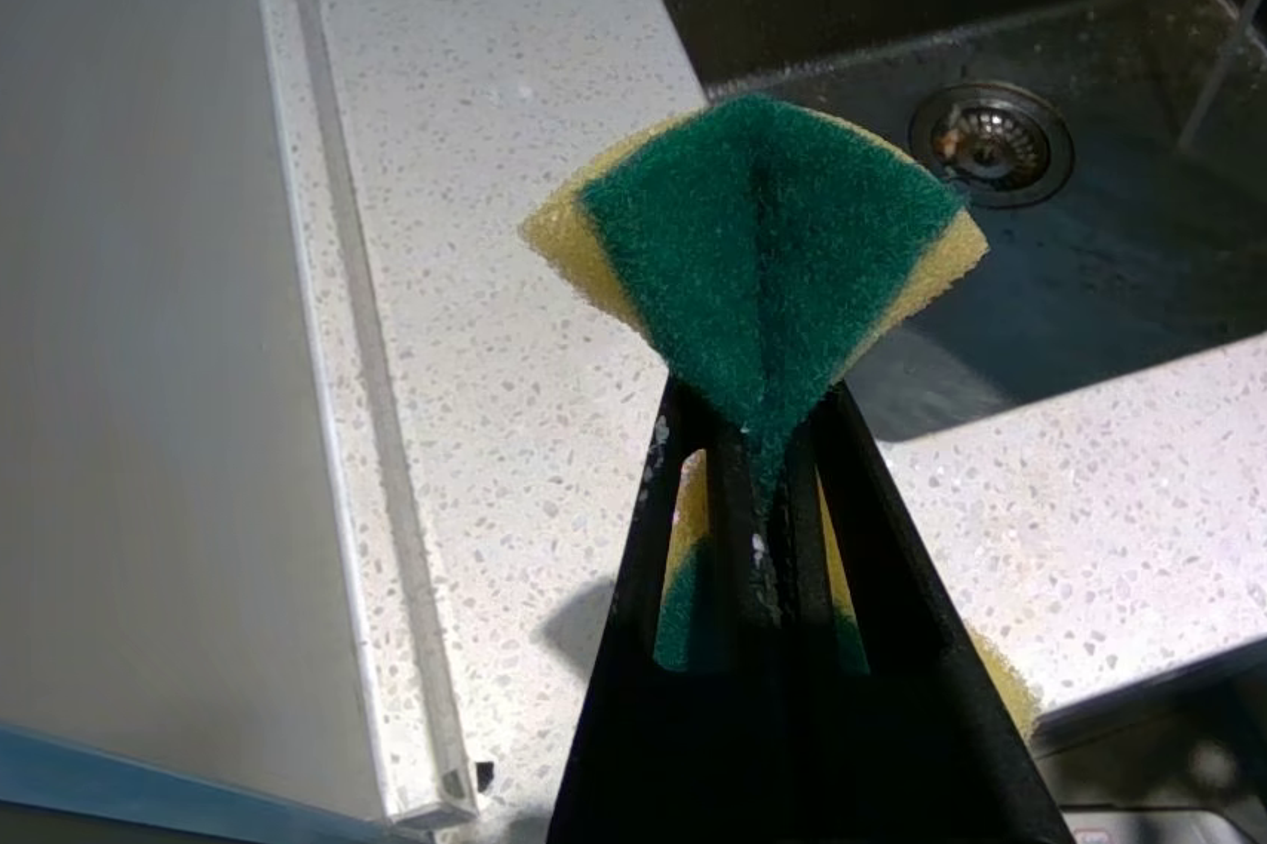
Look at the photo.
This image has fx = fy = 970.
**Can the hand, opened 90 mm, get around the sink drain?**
Nope.

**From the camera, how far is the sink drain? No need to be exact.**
Its depth is about 697 mm.

